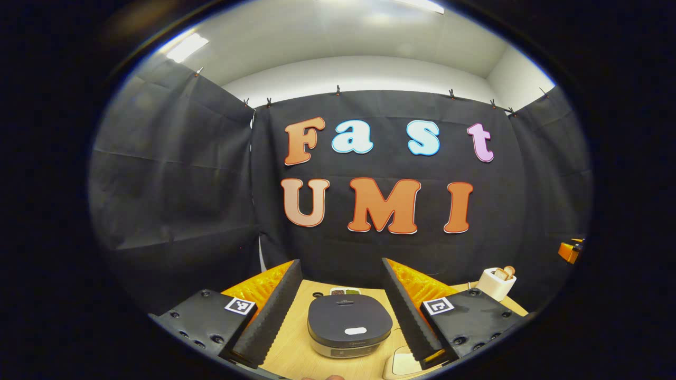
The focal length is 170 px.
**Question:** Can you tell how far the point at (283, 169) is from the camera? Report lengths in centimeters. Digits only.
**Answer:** 100.4

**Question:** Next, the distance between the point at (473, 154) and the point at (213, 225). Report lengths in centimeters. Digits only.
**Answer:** 147.7

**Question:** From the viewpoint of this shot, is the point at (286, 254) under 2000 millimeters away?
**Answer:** yep

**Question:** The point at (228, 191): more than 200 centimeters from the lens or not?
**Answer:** nope

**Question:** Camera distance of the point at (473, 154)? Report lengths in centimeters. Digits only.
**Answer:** 70.1

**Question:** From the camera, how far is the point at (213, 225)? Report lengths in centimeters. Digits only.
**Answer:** 68.3

